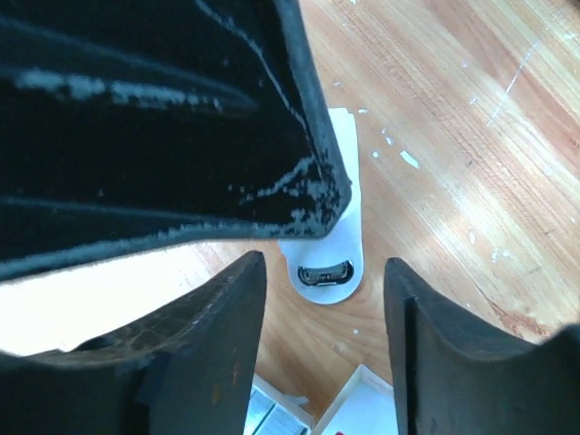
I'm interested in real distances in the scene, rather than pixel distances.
point-to-point distance the point at <397, 310>–the point at <473, 178>: 7.8 cm
the point at <397, 310> observed depth: 11.2 cm
distant one of the point at <312, 133>, the point at <30, 37>: the point at <312, 133>
the point at <482, 198> observed depth: 16.2 cm
camera range to the point at <473, 178>: 16.3 cm
measured distance the point at <373, 210> to the point at <30, 37>: 13.4 cm
lens-to-point at <515, 217> distance: 16.0 cm
distance camera to the point at <373, 210>: 16.6 cm
